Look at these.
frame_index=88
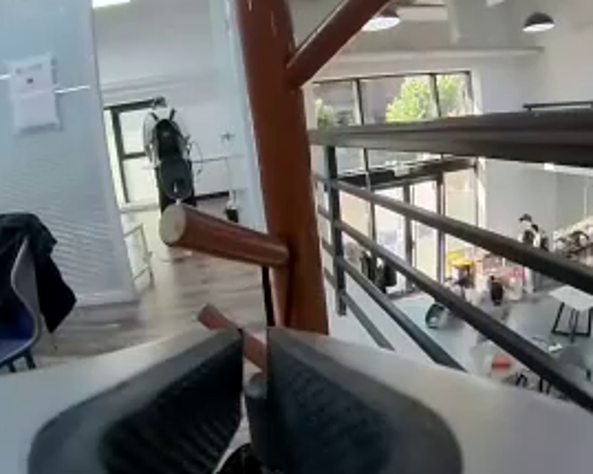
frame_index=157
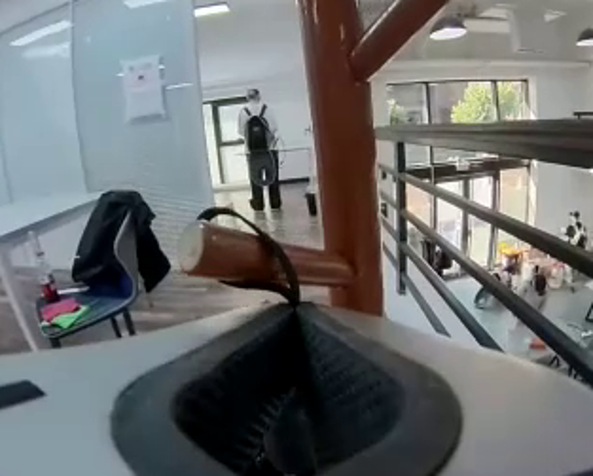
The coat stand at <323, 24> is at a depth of 0.11 m.
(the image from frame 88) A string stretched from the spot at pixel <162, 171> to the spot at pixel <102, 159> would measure 1.41 m.
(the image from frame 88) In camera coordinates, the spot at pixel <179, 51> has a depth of 3.47 m.
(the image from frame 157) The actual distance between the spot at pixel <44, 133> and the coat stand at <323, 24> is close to 3.00 m.
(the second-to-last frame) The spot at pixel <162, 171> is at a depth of 3.21 m.
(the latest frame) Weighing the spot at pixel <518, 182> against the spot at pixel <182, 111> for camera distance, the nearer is the spot at pixel <182, 111>.
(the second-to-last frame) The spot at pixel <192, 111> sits 3.80 m from the camera.
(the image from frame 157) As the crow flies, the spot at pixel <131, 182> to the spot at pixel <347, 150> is 2.41 m.
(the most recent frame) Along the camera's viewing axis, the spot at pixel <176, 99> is 1.84 m out.
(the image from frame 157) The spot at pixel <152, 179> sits 2.08 m from the camera.
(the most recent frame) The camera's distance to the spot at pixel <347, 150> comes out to 0.13 m.
